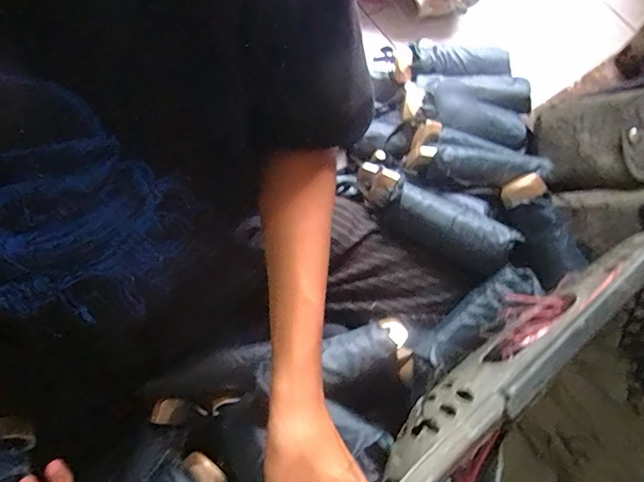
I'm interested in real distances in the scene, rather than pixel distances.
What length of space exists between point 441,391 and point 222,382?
0.268 m

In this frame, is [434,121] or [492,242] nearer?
[492,242]

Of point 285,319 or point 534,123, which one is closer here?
point 285,319

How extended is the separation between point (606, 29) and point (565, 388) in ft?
2.192

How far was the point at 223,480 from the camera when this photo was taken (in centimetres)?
45.1

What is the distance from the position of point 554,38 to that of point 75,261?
1.033m

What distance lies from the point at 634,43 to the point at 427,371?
0.600m

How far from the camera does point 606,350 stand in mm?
553

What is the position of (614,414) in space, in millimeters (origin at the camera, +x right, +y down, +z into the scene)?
(364, 216, 564)

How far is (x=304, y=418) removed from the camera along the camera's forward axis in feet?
1.016

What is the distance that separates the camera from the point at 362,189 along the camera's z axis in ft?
1.894

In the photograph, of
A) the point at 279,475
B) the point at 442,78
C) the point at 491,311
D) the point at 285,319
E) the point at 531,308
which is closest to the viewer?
the point at 279,475

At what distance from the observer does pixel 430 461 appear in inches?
10.89

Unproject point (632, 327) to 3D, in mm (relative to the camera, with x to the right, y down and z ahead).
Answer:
(356, 99, 519)

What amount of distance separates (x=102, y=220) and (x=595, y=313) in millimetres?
322

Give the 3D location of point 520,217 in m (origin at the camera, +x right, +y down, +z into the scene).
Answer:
(0.240, -0.029, 0.546)

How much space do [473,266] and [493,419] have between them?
0.839ft

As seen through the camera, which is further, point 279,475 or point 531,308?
point 531,308

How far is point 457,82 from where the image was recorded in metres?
0.659

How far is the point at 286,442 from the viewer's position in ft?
0.986

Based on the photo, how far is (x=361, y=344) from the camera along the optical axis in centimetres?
48.5

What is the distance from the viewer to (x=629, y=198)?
1.831ft

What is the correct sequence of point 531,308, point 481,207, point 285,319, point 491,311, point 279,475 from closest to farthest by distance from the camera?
1. point 279,475
2. point 285,319
3. point 531,308
4. point 491,311
5. point 481,207
